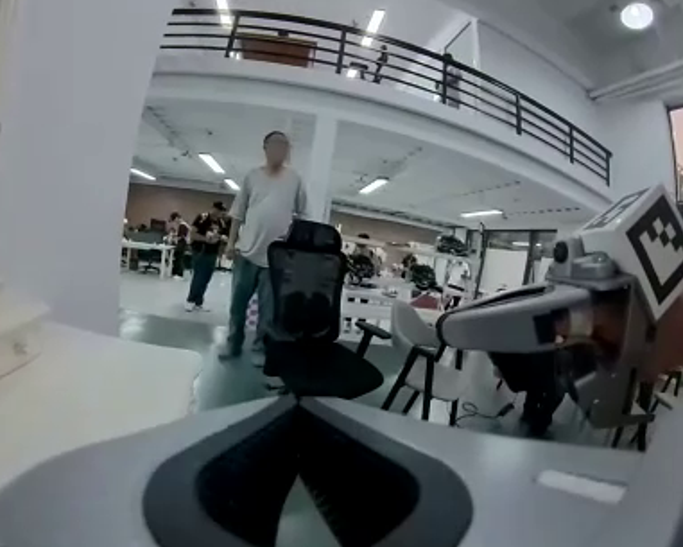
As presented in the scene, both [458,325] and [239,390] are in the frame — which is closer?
[458,325]

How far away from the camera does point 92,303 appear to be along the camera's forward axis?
647 mm

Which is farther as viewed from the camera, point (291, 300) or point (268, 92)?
point (268, 92)

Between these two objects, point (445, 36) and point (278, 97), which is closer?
point (278, 97)

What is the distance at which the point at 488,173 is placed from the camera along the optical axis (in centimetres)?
364.0

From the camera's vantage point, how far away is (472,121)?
3.056 m

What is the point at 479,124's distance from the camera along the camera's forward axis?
3084mm

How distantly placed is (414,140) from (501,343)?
345.3 centimetres

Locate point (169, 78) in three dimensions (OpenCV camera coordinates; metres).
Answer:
(-1.953, -2.331, 2.339)

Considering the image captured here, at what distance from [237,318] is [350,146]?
2.782 meters

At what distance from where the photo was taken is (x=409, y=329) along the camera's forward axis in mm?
1614

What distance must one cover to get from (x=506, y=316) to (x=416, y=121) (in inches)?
135.94

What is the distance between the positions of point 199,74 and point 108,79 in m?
2.676

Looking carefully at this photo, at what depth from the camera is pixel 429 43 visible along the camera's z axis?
3731mm

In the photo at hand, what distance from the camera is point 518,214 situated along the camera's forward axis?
511.4cm

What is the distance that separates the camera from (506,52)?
3328 millimetres

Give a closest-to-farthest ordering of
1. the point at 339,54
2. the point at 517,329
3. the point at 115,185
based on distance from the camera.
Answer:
the point at 517,329
the point at 115,185
the point at 339,54

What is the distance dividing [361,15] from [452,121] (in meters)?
2.525

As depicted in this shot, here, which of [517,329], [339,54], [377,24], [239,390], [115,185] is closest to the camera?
[517,329]

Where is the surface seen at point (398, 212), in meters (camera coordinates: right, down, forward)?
(1.128, -1.177, 5.201)

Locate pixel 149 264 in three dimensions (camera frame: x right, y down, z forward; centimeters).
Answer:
(-392.5, -16.4, 471.7)

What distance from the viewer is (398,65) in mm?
3098

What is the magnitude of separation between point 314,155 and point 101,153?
245.5cm
